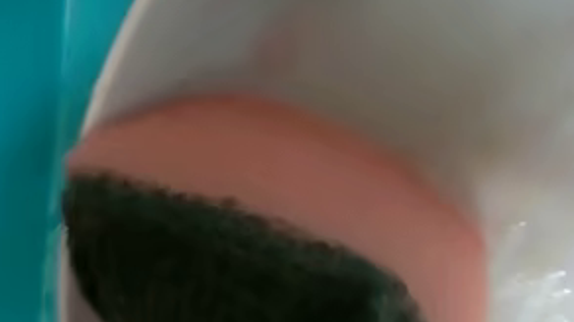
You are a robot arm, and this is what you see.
How far does point [270, 244] lie from the point of view of this shot? Use meters. Round it. Number only.
=> 0.09
Quick one: depth of point [213, 91]? Use meters. Round it. Number only.
=> 0.09
Estimate how far from the lens point [22, 57] is. Use meters. Round it. Number only.
=> 0.10
depth of point [256, 18]
Use meters. Round it. Number only.
=> 0.09
In three-dimensional space, how far apart are point [270, 244] and point [256, 18]? Use meters. Round it. Number only.
=> 0.03
Report the point-to-point distance between point [22, 57] and point [213, 91]. Use meters. Round it. Number only.
=> 0.03
What's the camera's distance to point [390, 216]? Use meters. Round it. Number only.
=> 0.09
Distance between point [303, 75] and point [386, 311] please
Use meters. Round it. Number only.
=> 0.03
